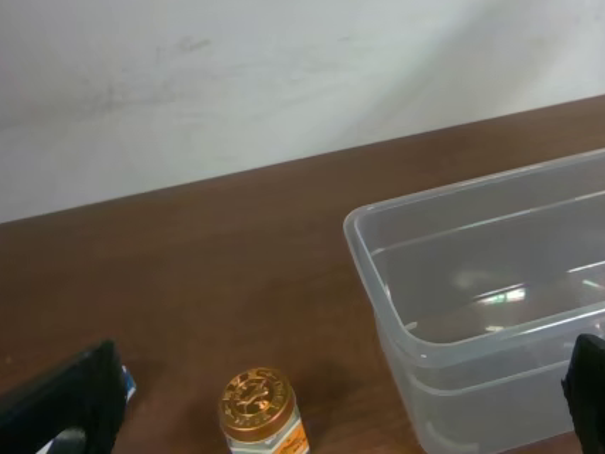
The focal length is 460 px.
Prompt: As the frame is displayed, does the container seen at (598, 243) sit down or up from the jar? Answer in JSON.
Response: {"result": "up"}

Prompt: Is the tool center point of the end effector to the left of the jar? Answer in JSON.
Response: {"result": false}

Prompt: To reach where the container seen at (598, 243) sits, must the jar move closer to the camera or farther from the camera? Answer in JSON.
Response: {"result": "farther"}

